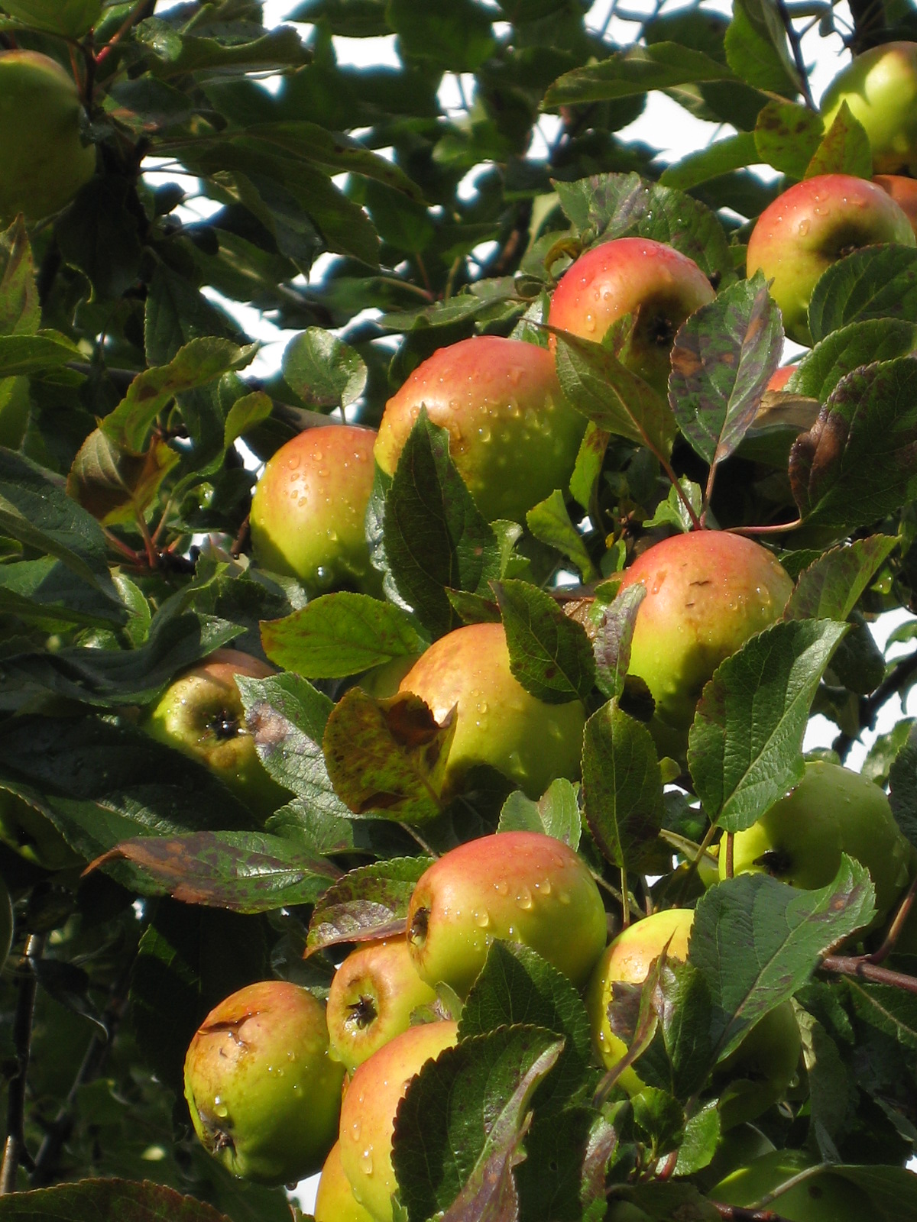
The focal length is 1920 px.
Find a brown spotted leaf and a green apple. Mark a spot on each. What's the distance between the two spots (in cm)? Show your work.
Brown spotted leaf: at (223, 869), depth ≈ 66.2 cm
Green apple: at (697, 619), depth ≈ 67.4 cm
Difference across the image ≈ 18.7 cm
Depth difference = 67.4 − 66.2 = 1.2 cm
Distance = √(difference across the image² + depth difference²) = √(18.7² + 1.2²) = 18.7 cm
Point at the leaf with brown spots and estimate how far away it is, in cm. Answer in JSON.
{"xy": [388, 755], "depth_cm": 65.5}
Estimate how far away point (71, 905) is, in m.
0.85
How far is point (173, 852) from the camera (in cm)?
66.1
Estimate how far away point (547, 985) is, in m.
0.57
